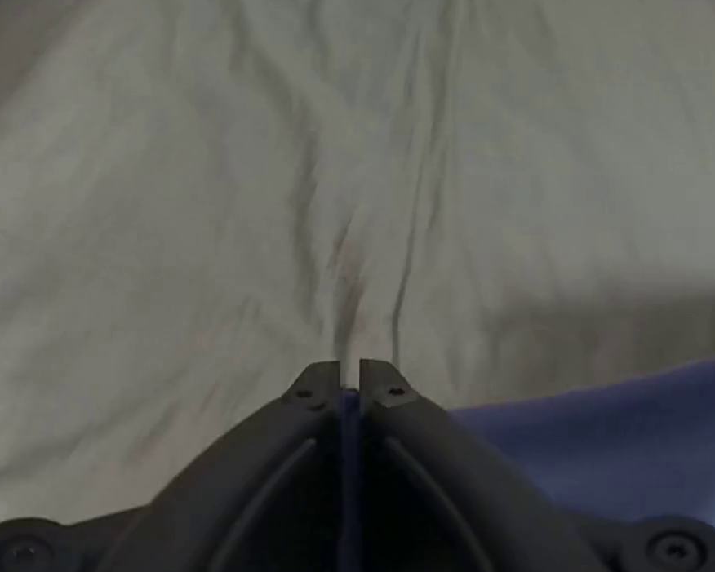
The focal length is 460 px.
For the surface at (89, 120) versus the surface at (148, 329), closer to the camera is the surface at (148, 329).
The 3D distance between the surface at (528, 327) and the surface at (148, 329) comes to 220 millimeters.
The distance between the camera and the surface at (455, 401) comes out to 249 millimeters.
